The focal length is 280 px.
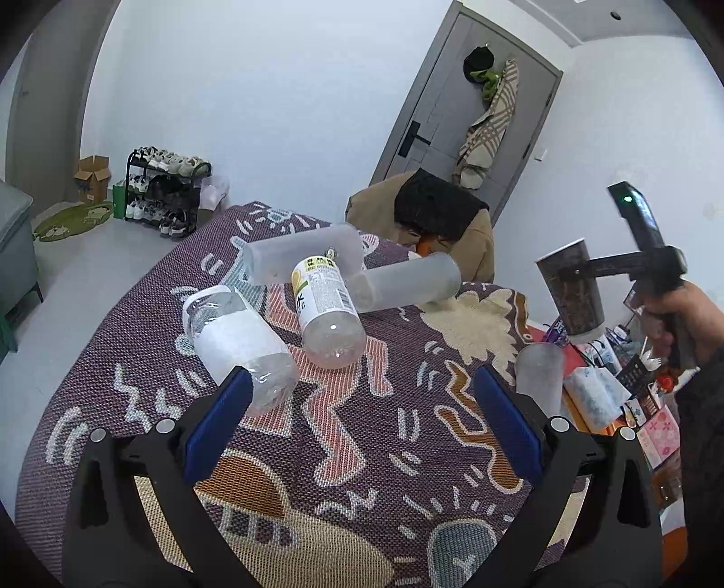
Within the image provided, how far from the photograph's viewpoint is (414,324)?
418 millimetres

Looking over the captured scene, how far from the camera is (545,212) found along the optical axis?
4.219 feet

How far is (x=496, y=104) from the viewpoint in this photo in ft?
4.03

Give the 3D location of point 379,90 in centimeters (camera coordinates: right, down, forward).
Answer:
(10.5, -117.4, 133.1)

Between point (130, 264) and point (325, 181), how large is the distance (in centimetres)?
131.9

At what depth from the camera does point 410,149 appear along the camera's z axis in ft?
5.02

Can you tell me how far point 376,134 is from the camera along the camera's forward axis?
1.49 m

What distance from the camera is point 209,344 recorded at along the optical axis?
190mm

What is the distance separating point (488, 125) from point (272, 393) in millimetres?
1725

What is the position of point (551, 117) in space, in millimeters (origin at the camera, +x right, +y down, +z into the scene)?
(1268, -1151, 1262)

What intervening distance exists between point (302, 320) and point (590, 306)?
36.8 centimetres

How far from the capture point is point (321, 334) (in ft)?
0.85

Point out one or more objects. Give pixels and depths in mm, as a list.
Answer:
- frosted cup [539,378]: 310 mm
- patterned tablecloth [317,452]: 201 mm

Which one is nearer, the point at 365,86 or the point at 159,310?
the point at 159,310

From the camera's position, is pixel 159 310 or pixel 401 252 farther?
pixel 401 252

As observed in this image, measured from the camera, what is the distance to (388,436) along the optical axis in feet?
0.79

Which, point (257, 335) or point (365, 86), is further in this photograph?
point (365, 86)

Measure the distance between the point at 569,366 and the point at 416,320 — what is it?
0.44 metres
